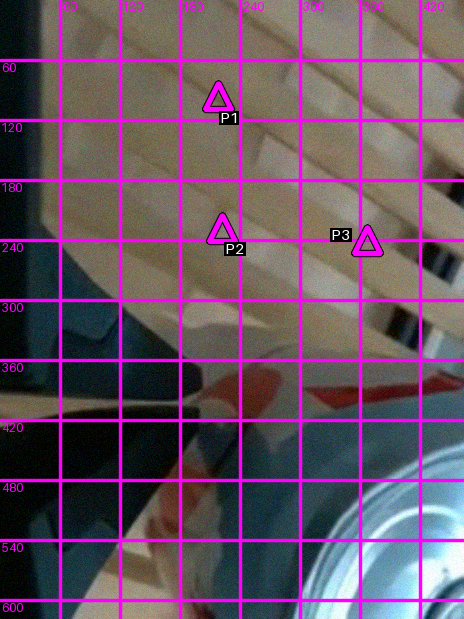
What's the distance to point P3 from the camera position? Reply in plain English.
Roughly 209 mm.

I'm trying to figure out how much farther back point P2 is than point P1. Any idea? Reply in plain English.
Point P2 sits 173 mm further back.

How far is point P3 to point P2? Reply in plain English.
Somewhere around 166 mm.

